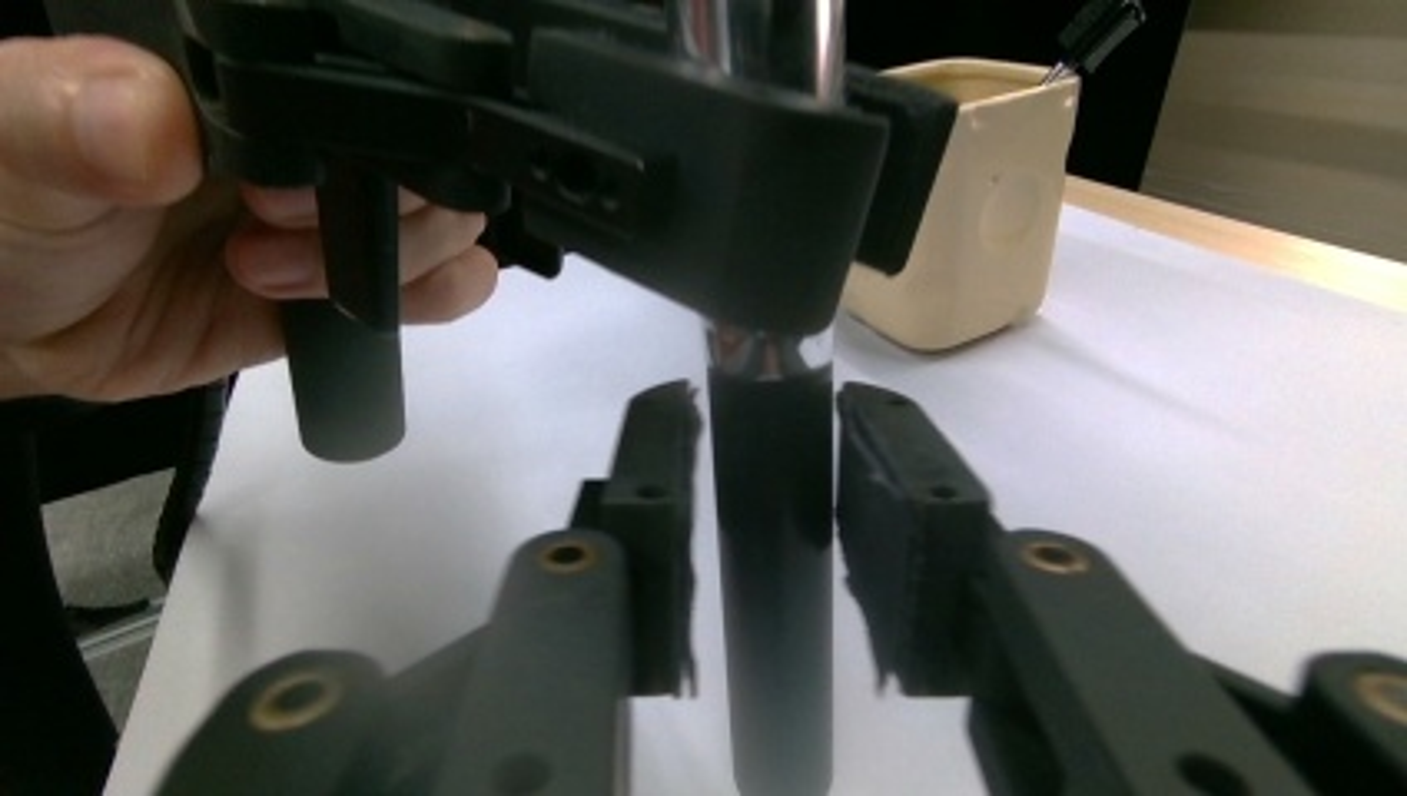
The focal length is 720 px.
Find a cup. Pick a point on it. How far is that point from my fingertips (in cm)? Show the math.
Where the fingertips would meet: at (759, 439), depth ≈ 11.2 cm
Cup: at (963, 290), depth ≈ 30.3 cm
Forward = object depth − fingertip depth = 30.3 − 11.2 = 19.1 cm
Right of the fingertips ≈ 10.1 cm
Down from the fingertips ≈ -5.1 cm
Straight-line distance = √(forward² + right² + down²) = √(19.1² + 10.1² + (-5.1)²) = 22.2 cm
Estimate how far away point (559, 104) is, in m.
0.082
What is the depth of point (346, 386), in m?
0.166
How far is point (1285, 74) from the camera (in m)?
1.225
